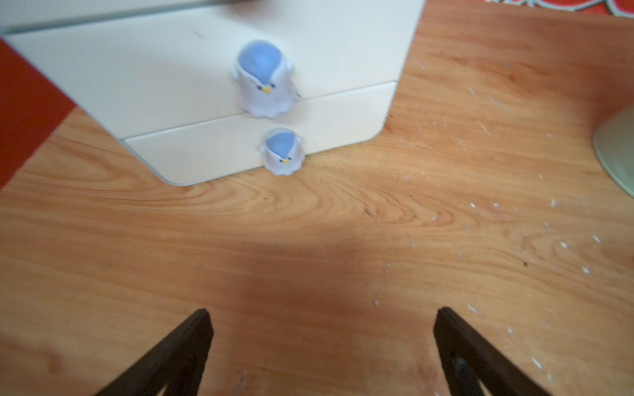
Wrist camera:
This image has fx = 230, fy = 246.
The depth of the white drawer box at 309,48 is 11.1 cm.
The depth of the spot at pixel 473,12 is 29.1 cm.
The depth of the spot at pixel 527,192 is 17.6 cm.
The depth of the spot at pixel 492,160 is 18.9 cm.
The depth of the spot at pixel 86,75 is 9.5 cm.
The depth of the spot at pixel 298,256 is 15.6 cm.
